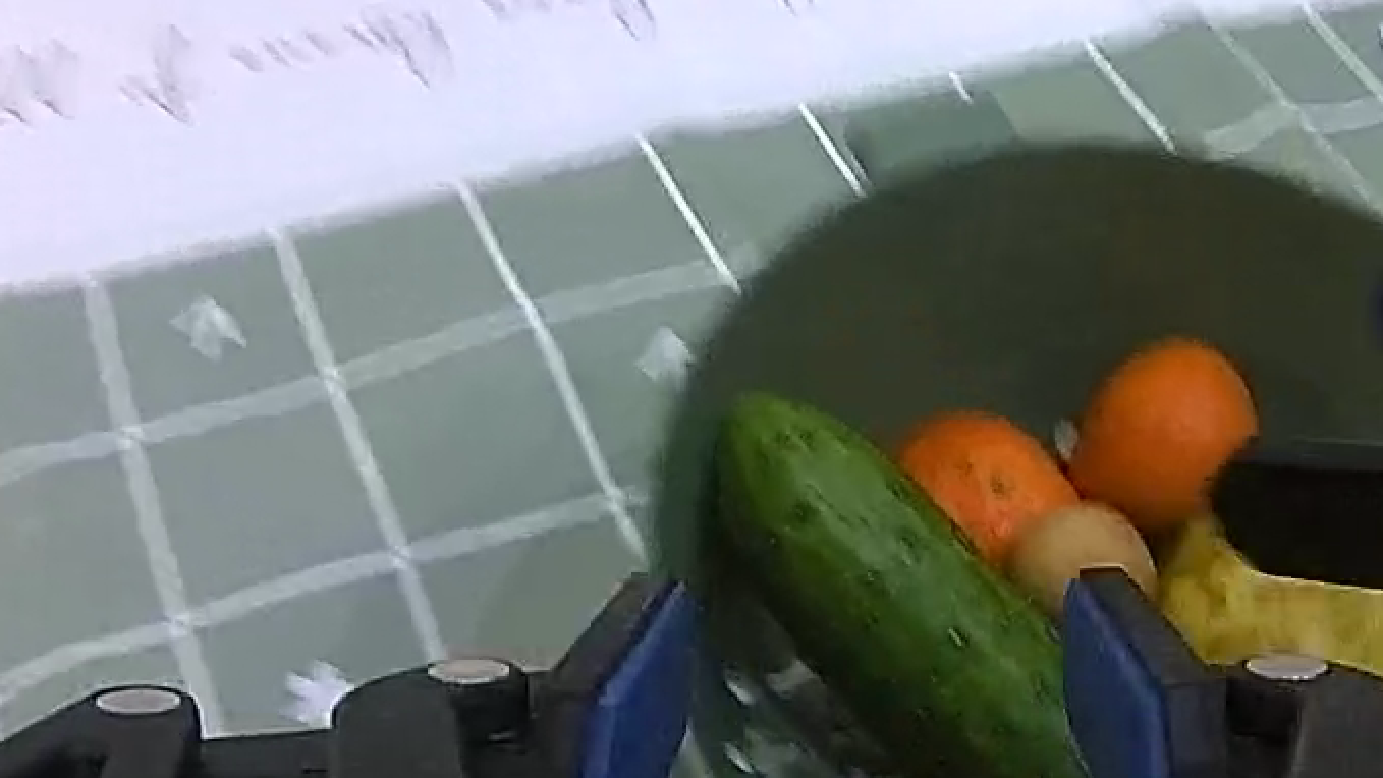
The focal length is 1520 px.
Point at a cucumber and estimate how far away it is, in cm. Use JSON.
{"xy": [884, 597], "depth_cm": 24.8}
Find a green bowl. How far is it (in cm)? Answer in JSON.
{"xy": [974, 286], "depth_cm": 30.2}
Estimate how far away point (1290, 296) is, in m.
0.31
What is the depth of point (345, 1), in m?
0.40
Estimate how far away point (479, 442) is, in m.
0.31
